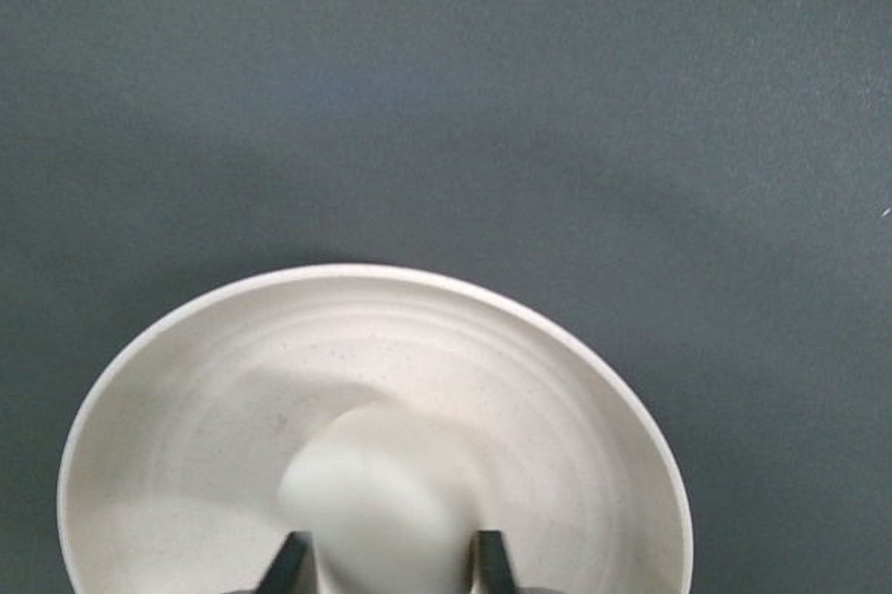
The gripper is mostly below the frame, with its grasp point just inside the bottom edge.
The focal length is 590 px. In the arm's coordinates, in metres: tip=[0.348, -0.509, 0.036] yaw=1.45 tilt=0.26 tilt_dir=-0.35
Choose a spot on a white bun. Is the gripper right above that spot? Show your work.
White bun: at (378, 504)
Going straight down, the gripper lands at: (397, 583)
Error right in the picture ~ -0.006 m
Error up in the picture ~ 0.021 m
Picture right, in the arm's axes = (cos(yaw), sin(yaw)) = (cos(1.45), sin(1.45)) = (0.121, 0.993)
Picture up, in the arm's axes = (-sin(yaw), cos(yaw)) = (-0.993, 0.121)
Move = error right * picture right + error up * picture up = -0.006 * (0.121, 0.993) + 0.021 * (-0.993, 0.121) = (-0.022, -0.003) m
New position = tip + move = (0.348, -0.509) + (-0.022, -0.003) = (0.326, -0.512) m
Length of the move = sqrt((-0.022)**2 + (-0.003)**2) = 0.022 m
Lined up (within 0.02 m)? 0.022 >= 0.02, so no
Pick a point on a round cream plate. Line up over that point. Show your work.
Round cream plate: at (187, 405)
Going straight down, the gripper lands at: (397, 583)
Error right in the picture ~ -0.068 m
Error up in the picture ~ 0.042 m
Picture right, in the arm's axes = (cos(yaw), sin(yaw)) = (cos(1.45), sin(1.45)) = (0.121, 0.993)
Picture up, in the arm's axes = (-sin(yaw), cos(yaw)) = (-0.993, 0.121)
Move = error right * picture right + error up * picture up = -0.068 * (0.121, 0.993) + 0.042 * (-0.993, 0.121) = (-0.050, -0.062) m
New position = tip + move = (0.348, -0.509) + (-0.050, -0.062) = (0.298, -0.571) m
Length of the move = sqrt((-0.050)**2 + (-0.062)**2) = 0.080 m
Lined up before the move (within 0.02 m)? 0.080 >= 0.02, so no
